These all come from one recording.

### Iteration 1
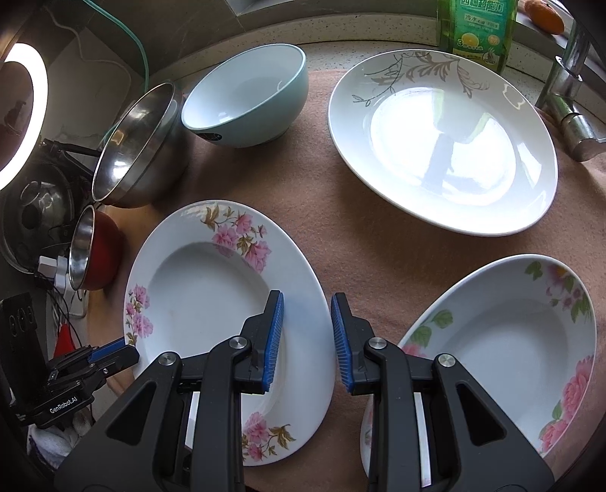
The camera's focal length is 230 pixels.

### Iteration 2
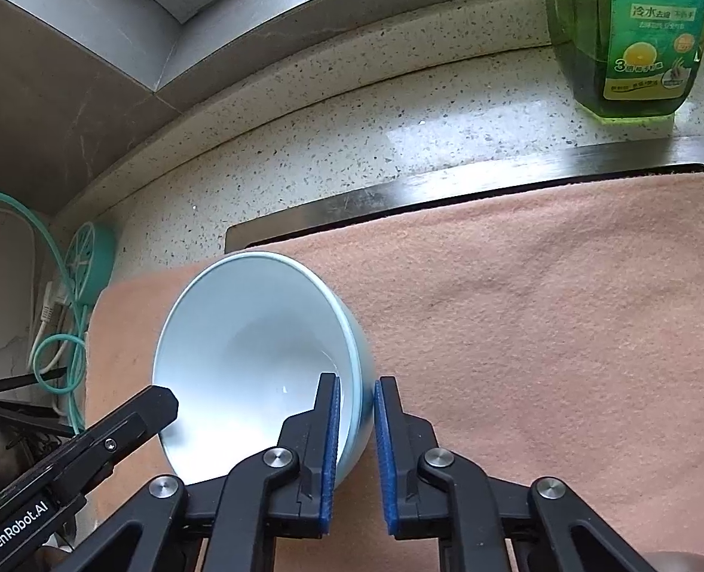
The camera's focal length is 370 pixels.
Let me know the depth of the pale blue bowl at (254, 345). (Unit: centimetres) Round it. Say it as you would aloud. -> seventeen centimetres
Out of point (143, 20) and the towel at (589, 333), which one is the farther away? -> point (143, 20)
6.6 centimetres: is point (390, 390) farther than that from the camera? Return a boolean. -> true
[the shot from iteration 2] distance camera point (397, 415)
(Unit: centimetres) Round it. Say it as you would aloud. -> ten centimetres
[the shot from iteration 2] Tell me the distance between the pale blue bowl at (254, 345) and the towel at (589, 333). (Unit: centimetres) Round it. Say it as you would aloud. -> fifteen centimetres
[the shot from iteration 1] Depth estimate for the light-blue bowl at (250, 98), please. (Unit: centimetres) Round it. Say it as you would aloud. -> eighteen centimetres
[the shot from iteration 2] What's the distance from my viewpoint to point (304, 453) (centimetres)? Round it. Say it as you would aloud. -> eight centimetres
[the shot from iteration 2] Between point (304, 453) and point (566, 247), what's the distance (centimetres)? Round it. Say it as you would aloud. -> fourteen centimetres
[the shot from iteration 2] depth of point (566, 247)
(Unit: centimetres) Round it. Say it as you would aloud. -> fifteen centimetres
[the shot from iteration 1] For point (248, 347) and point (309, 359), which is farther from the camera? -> point (309, 359)
